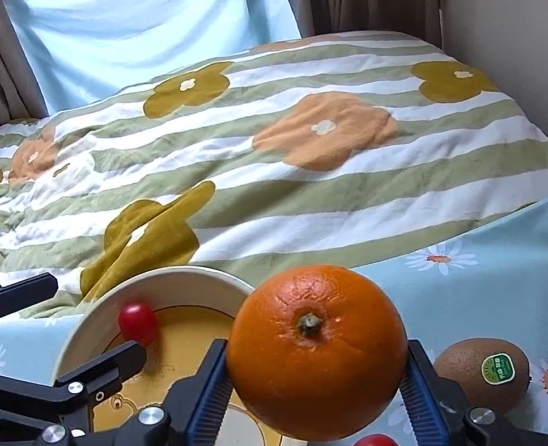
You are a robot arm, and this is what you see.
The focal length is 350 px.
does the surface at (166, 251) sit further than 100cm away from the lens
Nope.
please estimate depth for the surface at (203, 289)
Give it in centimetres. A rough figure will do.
25cm.
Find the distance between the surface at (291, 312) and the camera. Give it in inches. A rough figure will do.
4in.
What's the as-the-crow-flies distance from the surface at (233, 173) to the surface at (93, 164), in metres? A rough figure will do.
0.44m.
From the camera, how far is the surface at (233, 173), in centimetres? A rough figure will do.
63cm.
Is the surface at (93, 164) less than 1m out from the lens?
Yep.
